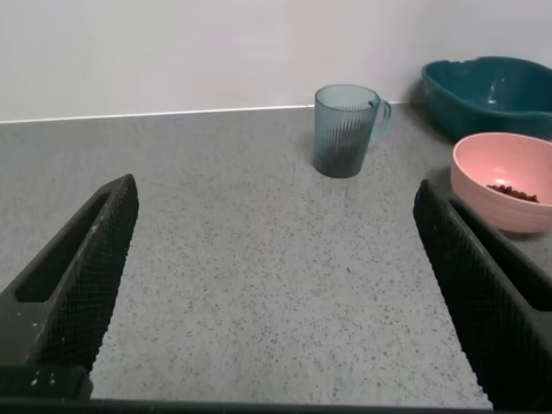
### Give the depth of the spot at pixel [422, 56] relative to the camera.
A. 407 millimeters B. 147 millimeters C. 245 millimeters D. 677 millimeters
D

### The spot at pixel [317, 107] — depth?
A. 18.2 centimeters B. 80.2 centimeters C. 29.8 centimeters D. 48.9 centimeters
D

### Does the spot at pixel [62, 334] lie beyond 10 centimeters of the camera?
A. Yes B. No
B

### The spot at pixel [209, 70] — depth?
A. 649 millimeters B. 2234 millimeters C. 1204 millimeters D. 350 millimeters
A

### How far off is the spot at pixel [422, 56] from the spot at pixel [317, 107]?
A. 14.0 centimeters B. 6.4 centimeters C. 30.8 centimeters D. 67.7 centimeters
C

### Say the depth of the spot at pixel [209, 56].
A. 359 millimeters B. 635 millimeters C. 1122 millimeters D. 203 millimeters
B

